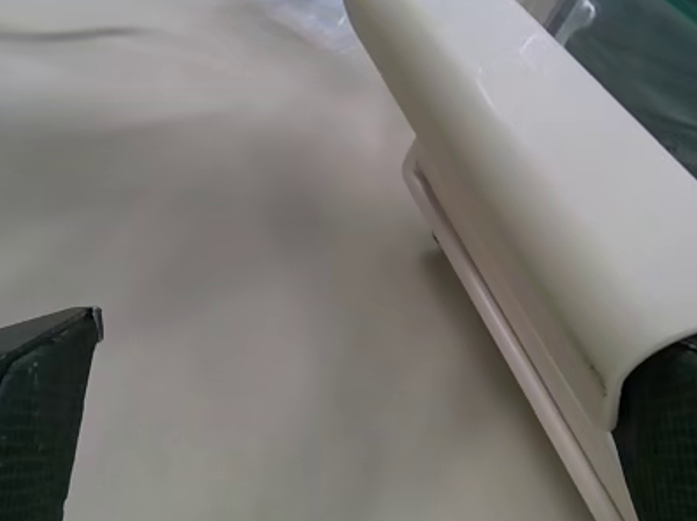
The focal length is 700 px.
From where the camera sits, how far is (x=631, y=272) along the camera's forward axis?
3.37 inches

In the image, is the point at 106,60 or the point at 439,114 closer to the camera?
the point at 439,114

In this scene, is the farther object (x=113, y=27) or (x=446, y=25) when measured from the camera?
(x=113, y=27)

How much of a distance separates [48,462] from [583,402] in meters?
0.070

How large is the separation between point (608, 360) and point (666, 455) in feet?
0.042

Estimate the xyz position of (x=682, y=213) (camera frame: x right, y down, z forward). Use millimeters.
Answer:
(42, -6, 90)

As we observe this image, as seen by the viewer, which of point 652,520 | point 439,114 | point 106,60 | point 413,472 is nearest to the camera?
point 652,520

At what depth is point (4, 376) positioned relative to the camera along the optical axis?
70 millimetres

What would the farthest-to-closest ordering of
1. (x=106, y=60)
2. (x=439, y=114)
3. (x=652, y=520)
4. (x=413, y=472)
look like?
(x=106, y=60), (x=413, y=472), (x=439, y=114), (x=652, y=520)

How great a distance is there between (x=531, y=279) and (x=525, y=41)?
4.2 centimetres

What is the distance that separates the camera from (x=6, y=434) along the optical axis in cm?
6.8

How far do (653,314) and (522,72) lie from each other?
4.5cm

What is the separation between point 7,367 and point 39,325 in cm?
1.5

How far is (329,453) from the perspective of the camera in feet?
0.723

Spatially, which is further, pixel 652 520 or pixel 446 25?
pixel 446 25

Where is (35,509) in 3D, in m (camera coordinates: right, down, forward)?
(-0.035, 0.028, 0.074)

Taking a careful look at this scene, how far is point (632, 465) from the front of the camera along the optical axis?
8.5 cm

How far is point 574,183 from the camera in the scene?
0.309 ft

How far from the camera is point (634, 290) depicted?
85mm

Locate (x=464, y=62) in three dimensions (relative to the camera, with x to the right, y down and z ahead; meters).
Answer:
(0.018, -0.032, 0.112)

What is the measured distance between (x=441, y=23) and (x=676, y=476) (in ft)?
0.260

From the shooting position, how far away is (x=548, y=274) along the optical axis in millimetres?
92

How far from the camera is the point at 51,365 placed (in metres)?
0.081
